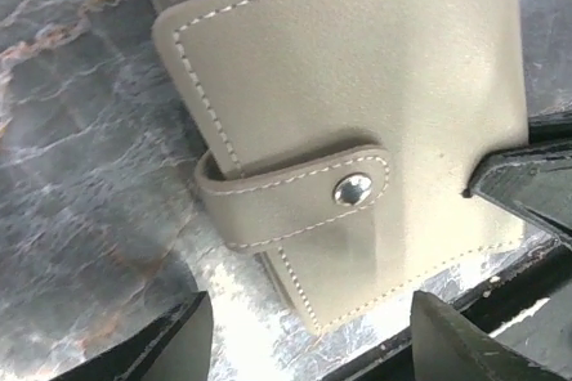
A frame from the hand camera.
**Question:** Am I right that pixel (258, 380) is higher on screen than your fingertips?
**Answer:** no

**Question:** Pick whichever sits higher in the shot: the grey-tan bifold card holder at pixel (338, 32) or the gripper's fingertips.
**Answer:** the grey-tan bifold card holder at pixel (338, 32)

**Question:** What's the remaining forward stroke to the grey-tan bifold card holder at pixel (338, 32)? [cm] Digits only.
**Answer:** 2.0

